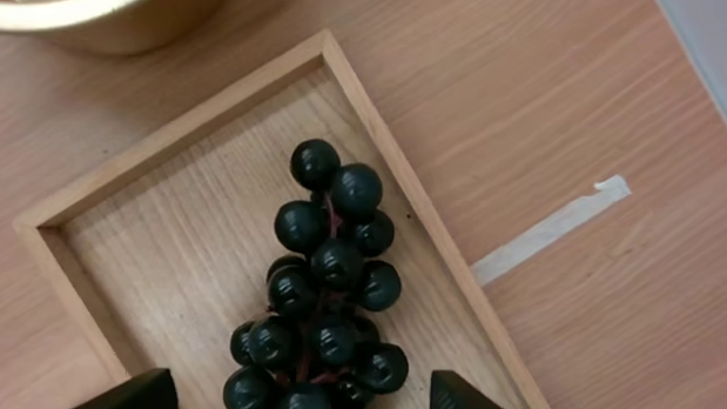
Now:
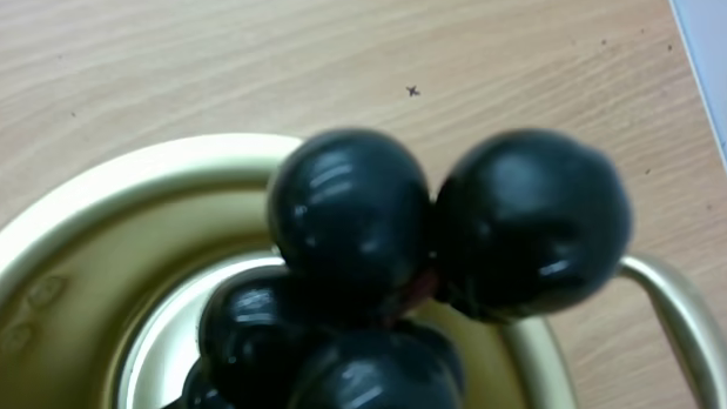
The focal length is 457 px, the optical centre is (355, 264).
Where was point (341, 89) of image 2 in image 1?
out of view
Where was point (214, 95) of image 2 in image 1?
out of view
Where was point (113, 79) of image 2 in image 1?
out of view
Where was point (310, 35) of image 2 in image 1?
out of view
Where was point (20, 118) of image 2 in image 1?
out of view
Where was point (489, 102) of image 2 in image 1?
out of view
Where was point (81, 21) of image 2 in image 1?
out of view
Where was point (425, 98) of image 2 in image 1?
out of view
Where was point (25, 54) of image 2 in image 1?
out of view
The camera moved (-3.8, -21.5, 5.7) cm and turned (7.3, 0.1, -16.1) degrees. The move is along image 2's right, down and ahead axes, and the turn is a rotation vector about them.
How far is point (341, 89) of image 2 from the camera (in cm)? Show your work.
In image 1: out of view, so can't triangulate
Depth ≈ 18.7 cm
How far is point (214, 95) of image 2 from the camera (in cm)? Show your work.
In image 1: out of view, so can't triangulate
Depth ≈ 18.5 cm
